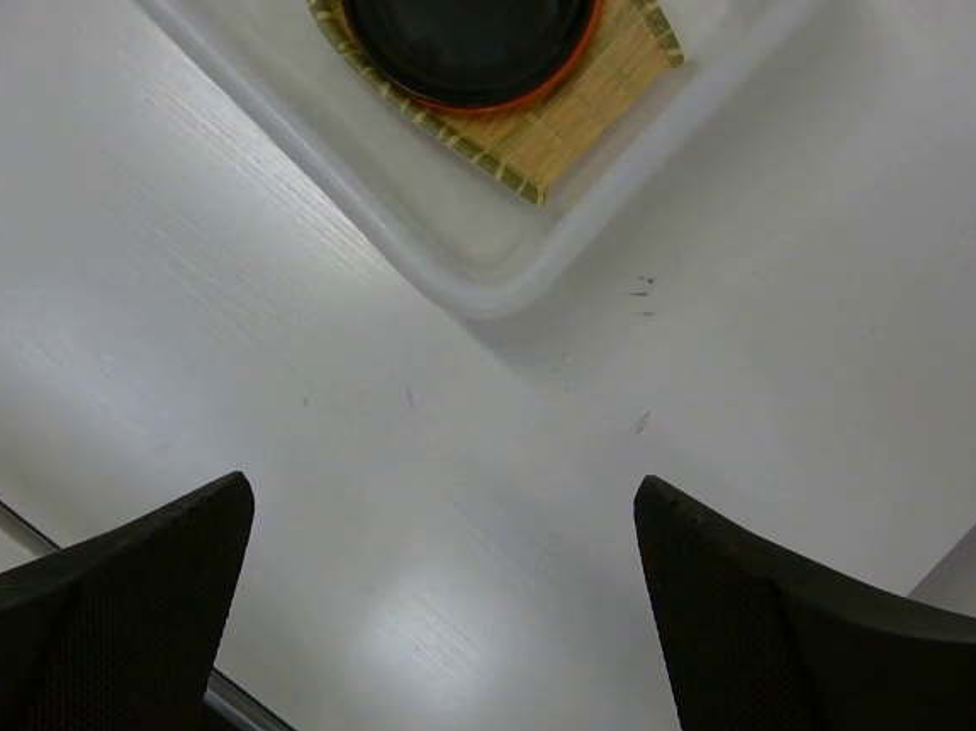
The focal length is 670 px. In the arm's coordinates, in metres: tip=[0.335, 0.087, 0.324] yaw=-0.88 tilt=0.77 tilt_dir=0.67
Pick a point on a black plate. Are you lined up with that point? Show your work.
Black plate: pixel (465, 55)
Spot straight below the gripper: (454, 385)
Error right in the picture ≈ 0.007 m
Error up in the picture ≈ 0.203 m
Picture right, in the arm's axes = (cos(yaw), sin(yaw)) = (cos(-0.88), sin(-0.88)) = (0.637, -0.771)
Picture up, in the arm's axes = (-sin(yaw), cos(yaw)) = (0.771, 0.637)
Move = error right · picture right + error up · picture up = 0.007 · (0.637, -0.771) + 0.203 · (0.771, 0.637) = (0.161, 0.124) m
New position = tip + move = (0.335, 0.087) + (0.161, 0.124) = (0.496, 0.211) m
Length of the move = √(0.161² + 0.124²) = 0.203 m
Lined up (within 0.02 m)? 0.203 ≥ 0.02, so no
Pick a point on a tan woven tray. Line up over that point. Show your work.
Tan woven tray: pixel (527, 145)
Spot straight below the gripper: (454, 385)
Error right in the picture ≈ 0.046 m
Error up in the picture ≈ 0.153 m
Picture right, in the arm's axes = (cos(yaw), sin(yaw)) = (cos(-0.88), sin(-0.88)) = (0.637, -0.771)
Picture up, in the arm's axes = (-sin(yaw), cos(yaw)) = (0.771, 0.637)
Move = error right · picture right + error up · picture up = 0.046 · (0.637, -0.771) + 0.153 · (0.771, 0.637) = (0.147, 0.062) m
New position = tip + move = (0.335, 0.087) + (0.147, 0.062) = (0.482, 0.149) m
Length of the move = √(0.147² + 0.062²) = 0.160 m
Already lined up (within 0.02 m)? 0.160 ≥ 0.02, so no
